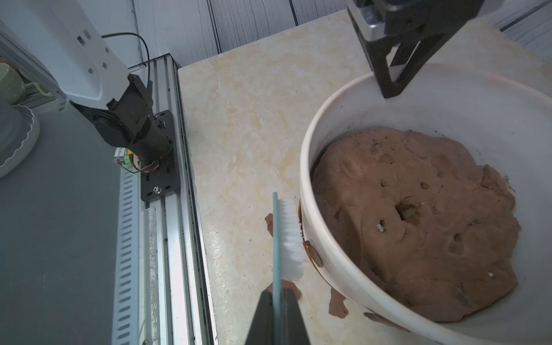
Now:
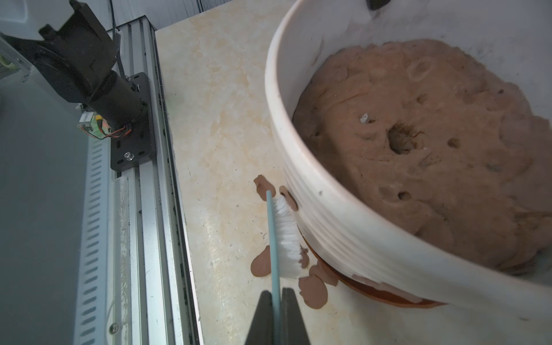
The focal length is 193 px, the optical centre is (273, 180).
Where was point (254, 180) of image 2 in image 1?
[265, 218]
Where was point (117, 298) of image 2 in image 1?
[147, 317]
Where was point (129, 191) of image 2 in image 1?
[156, 220]
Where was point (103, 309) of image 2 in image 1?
[136, 327]
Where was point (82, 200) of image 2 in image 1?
[115, 226]
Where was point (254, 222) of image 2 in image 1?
[265, 256]
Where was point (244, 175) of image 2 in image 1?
[256, 212]
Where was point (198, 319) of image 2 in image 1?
[216, 339]
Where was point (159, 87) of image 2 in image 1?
[181, 123]
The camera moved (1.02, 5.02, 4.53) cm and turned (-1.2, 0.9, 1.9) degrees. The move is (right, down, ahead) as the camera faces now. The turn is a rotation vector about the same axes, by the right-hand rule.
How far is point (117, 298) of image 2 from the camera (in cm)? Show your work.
In image 1: (147, 317)
Lens distortion: small, but non-square pixels can throw off triangulation
Depth ~ 23.5 cm
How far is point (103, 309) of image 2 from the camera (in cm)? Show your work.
In image 1: (136, 327)
Lens distortion: small, but non-square pixels can throw off triangulation
Depth ~ 23.3 cm
